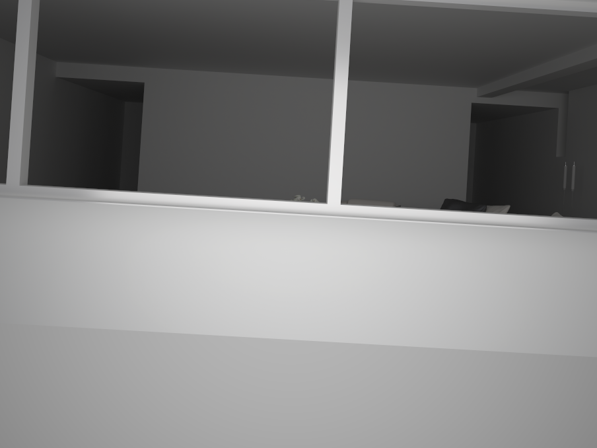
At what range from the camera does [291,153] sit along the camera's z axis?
30.1 ft

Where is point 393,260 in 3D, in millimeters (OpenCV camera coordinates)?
(632, 235, 3922)

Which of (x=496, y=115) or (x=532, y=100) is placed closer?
(x=532, y=100)

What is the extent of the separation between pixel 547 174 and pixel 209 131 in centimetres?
556

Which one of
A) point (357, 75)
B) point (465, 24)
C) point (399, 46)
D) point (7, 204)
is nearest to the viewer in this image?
point (7, 204)

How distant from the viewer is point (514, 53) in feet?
20.4

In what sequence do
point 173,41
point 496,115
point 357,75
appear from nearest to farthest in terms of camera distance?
point 173,41
point 357,75
point 496,115

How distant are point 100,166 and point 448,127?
6.83 m

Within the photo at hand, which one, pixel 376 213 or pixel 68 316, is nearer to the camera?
pixel 376 213

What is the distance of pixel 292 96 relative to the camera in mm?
9059

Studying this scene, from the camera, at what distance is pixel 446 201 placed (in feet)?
23.7

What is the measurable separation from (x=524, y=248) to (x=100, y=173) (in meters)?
9.56

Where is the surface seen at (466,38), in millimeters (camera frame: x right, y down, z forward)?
(1684, -1844, 5657)

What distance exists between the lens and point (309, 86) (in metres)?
9.05

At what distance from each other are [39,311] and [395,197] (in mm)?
6347

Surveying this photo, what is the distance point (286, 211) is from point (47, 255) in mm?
1642

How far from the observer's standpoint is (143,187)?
916cm

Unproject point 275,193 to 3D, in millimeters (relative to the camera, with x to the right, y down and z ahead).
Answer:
(-361, -475, 9223)

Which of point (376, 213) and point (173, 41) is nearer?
point (376, 213)

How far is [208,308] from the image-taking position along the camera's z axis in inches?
155

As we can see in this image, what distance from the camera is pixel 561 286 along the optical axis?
3.97 m

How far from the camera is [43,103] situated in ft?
28.2

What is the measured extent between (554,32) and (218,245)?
3702 millimetres
